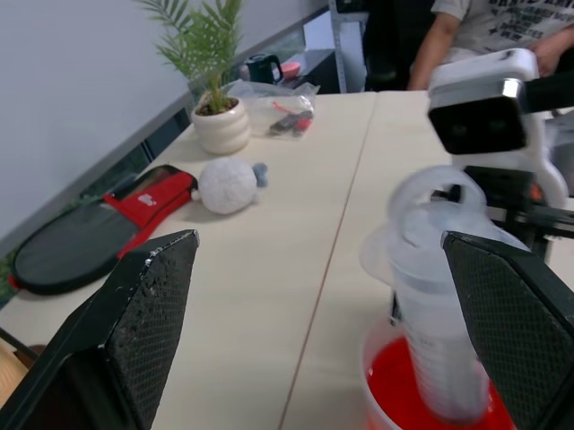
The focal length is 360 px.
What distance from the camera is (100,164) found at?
753 millimetres

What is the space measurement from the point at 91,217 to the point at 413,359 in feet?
1.630

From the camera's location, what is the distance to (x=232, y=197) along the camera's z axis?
475 millimetres

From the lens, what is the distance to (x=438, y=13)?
1.003 meters

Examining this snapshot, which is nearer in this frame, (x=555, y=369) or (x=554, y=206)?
(x=555, y=369)

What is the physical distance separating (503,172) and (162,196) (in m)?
0.450

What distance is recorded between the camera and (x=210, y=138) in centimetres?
60.8

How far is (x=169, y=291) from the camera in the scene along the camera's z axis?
0.263 feet

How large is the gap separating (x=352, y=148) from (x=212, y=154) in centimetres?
24.8

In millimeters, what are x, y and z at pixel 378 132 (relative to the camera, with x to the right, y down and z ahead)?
(159, -148, 623)

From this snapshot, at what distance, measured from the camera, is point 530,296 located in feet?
0.219

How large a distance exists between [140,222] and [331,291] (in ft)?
0.932

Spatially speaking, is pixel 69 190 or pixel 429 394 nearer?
pixel 429 394

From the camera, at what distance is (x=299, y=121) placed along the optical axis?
2.177 ft

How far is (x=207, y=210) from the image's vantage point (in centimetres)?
51.8

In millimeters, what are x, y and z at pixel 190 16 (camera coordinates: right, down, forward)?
(-143, -296, 518)

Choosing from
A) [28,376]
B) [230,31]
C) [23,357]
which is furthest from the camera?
[230,31]

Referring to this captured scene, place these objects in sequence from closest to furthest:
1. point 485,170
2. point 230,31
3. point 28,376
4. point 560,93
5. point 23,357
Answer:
point 28,376, point 560,93, point 485,170, point 23,357, point 230,31

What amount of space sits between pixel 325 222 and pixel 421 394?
0.272 m

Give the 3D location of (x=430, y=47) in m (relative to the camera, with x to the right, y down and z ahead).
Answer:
(0.418, -0.495, 1.025)

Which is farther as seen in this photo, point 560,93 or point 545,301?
point 560,93

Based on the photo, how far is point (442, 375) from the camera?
0.616 feet

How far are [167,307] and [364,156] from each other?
0.527m
